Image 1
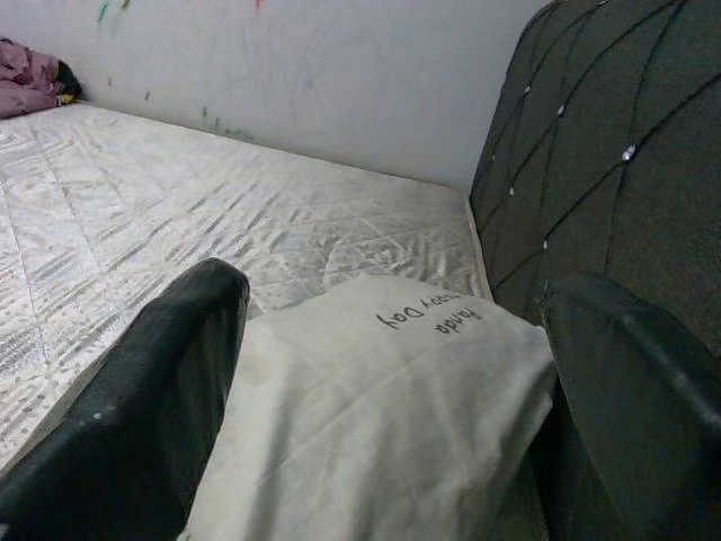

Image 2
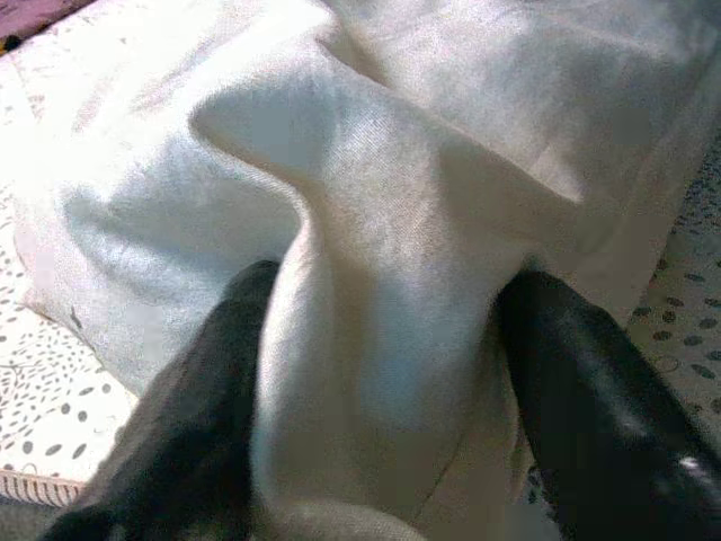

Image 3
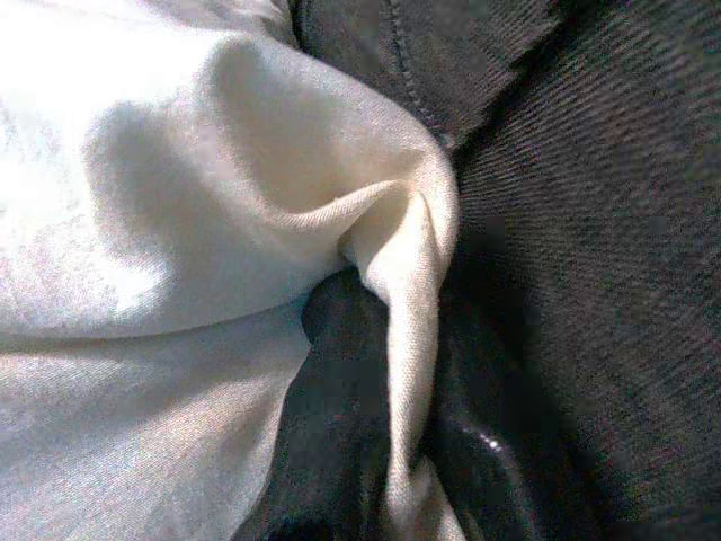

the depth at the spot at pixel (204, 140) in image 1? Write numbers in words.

one hundred thirty-two centimetres

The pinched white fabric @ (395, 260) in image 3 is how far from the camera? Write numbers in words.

seven centimetres

